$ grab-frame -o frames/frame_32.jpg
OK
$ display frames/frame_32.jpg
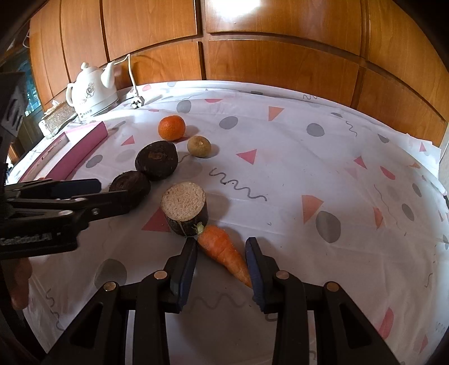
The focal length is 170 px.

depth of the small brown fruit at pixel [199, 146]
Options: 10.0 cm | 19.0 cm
19.0 cm
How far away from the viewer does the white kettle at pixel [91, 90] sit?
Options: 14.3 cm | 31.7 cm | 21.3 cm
31.7 cm
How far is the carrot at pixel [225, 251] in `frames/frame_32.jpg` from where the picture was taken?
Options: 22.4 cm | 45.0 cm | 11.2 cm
11.2 cm
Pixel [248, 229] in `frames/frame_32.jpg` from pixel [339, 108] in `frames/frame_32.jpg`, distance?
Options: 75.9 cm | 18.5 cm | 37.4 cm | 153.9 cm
37.4 cm
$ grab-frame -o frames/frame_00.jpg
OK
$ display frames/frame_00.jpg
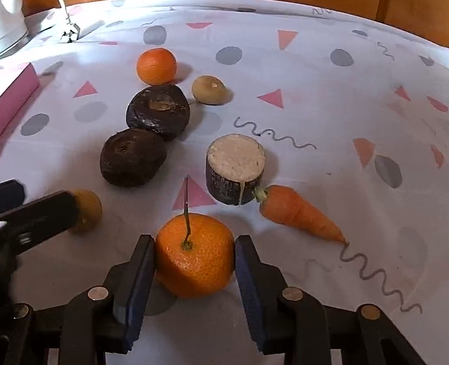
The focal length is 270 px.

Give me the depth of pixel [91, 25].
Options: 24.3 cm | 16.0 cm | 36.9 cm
36.9 cm
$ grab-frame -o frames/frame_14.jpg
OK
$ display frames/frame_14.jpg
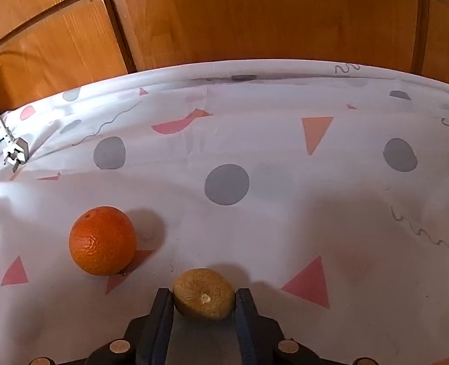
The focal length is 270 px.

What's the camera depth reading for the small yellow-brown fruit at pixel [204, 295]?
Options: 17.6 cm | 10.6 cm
10.6 cm
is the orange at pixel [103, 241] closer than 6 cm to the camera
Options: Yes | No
No
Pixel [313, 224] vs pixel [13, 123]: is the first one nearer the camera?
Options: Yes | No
Yes
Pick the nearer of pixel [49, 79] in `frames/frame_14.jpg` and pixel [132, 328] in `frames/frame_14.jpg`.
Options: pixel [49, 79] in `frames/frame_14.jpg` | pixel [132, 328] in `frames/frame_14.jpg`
pixel [132, 328] in `frames/frame_14.jpg`
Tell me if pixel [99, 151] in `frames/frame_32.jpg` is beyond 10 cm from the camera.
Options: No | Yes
Yes
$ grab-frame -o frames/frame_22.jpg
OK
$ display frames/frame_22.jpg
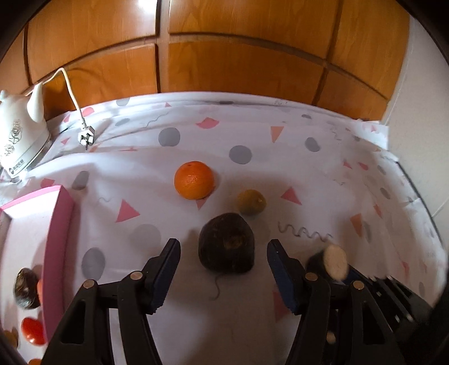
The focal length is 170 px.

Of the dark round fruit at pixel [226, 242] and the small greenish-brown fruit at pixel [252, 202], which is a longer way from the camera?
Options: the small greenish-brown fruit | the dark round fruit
the small greenish-brown fruit
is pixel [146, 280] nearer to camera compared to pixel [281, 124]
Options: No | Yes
Yes
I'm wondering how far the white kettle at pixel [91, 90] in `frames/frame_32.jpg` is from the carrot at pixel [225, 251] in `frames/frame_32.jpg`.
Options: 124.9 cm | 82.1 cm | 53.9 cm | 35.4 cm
53.9 cm
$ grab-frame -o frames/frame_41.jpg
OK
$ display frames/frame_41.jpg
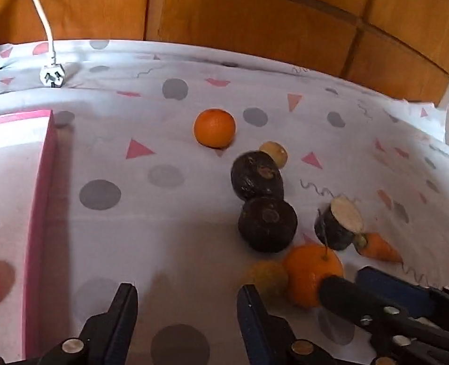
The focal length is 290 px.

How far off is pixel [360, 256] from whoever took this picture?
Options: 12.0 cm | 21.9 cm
21.9 cm
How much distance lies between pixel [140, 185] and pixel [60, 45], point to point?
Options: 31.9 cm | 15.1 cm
31.9 cm
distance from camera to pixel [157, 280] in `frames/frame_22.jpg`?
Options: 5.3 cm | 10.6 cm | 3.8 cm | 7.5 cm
7.5 cm
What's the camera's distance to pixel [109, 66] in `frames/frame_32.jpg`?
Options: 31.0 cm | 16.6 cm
31.0 cm
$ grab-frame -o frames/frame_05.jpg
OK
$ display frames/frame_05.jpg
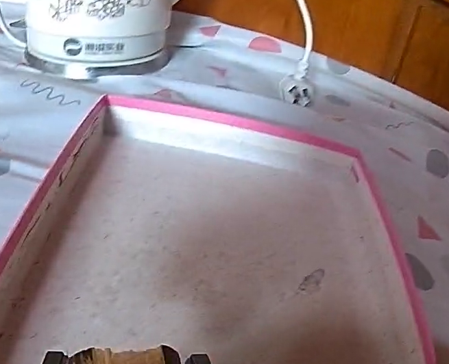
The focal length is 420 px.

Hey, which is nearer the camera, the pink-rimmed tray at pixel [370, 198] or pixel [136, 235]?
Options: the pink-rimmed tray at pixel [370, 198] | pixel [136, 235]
pixel [136, 235]
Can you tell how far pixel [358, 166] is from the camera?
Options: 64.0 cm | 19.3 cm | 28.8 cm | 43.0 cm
28.8 cm
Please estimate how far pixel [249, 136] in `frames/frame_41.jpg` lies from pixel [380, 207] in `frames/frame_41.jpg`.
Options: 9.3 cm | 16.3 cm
16.3 cm
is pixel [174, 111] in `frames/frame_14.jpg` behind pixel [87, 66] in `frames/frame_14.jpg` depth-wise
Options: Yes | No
No
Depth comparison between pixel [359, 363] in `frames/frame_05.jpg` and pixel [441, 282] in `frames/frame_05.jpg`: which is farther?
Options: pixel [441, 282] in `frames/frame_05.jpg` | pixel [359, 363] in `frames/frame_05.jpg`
pixel [441, 282] in `frames/frame_05.jpg`
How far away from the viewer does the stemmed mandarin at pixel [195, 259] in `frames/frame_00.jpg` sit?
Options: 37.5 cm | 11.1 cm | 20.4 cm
11.1 cm
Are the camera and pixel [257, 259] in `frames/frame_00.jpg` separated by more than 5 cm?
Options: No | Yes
Yes
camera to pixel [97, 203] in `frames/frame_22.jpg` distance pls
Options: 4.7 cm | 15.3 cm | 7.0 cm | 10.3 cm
15.3 cm
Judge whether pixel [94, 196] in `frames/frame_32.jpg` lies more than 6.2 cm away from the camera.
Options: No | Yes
Yes
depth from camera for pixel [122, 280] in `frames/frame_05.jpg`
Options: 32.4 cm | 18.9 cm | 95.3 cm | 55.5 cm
18.9 cm
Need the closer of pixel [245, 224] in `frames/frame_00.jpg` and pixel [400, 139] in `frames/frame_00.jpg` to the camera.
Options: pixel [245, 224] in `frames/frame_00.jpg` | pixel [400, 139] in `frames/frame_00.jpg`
pixel [245, 224] in `frames/frame_00.jpg`
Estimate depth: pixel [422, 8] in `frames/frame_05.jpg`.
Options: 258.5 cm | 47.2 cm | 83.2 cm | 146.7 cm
47.2 cm
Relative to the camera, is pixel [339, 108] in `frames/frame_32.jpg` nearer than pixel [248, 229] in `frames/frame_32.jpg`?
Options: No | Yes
No
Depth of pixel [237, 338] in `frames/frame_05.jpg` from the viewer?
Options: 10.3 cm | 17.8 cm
17.8 cm
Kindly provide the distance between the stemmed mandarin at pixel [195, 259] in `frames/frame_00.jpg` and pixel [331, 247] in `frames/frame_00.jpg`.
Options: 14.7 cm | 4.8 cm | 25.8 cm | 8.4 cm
8.4 cm
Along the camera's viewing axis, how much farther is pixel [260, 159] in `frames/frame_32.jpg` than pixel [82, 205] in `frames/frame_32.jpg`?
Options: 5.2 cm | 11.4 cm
11.4 cm
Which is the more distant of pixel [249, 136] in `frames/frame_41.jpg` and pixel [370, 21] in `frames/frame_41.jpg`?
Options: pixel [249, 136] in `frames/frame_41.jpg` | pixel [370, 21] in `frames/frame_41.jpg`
pixel [370, 21] in `frames/frame_41.jpg`
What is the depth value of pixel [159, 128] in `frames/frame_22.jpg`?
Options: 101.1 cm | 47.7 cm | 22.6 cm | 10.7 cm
22.6 cm
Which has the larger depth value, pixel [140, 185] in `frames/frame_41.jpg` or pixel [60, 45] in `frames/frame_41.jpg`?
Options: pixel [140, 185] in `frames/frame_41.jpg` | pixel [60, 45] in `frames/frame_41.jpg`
pixel [60, 45] in `frames/frame_41.jpg`
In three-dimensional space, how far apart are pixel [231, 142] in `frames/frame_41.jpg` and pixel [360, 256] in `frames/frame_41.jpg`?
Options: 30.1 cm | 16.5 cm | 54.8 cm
16.5 cm
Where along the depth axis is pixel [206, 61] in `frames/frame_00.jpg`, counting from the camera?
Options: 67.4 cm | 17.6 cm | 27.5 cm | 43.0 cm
27.5 cm
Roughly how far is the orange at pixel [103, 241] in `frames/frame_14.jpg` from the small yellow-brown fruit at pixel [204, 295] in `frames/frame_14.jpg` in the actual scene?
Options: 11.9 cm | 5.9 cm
5.9 cm
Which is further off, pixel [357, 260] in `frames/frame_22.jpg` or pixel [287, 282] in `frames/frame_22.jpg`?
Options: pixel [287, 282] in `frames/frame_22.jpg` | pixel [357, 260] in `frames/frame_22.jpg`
pixel [357, 260] in `frames/frame_22.jpg`
